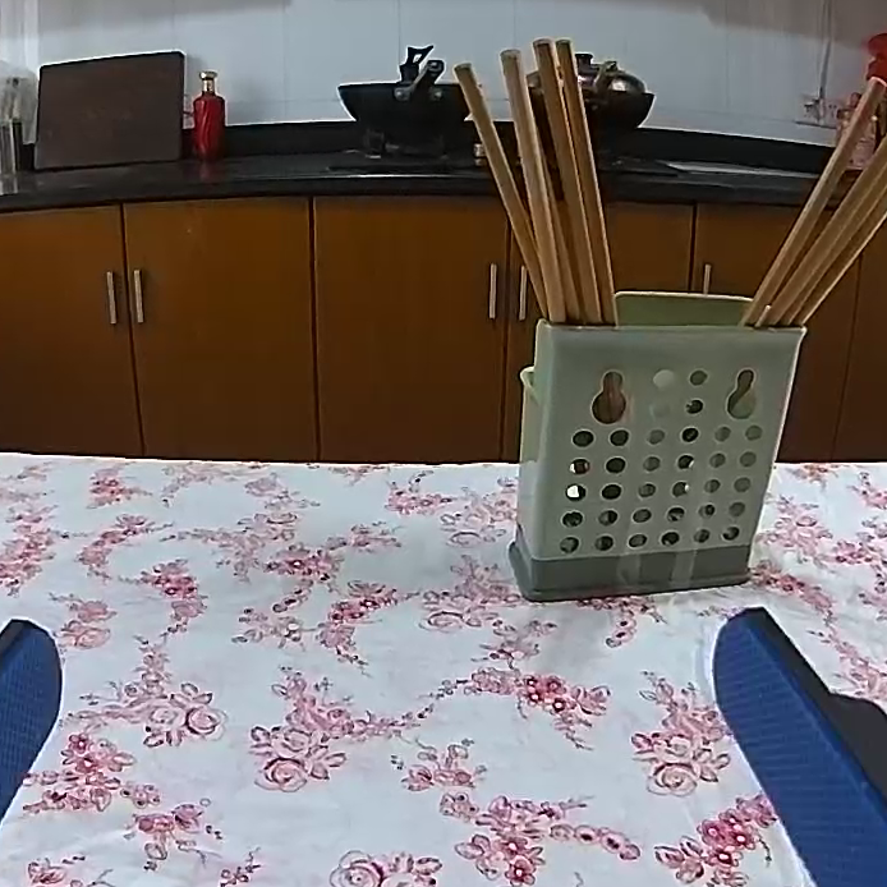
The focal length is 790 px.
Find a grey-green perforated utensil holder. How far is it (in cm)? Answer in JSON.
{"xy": [649, 433], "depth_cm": 35.4}
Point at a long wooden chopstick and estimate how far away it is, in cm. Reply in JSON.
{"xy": [493, 145], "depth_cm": 29.3}
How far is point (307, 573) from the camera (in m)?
0.406
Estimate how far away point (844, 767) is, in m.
0.072
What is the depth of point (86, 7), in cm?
185.4
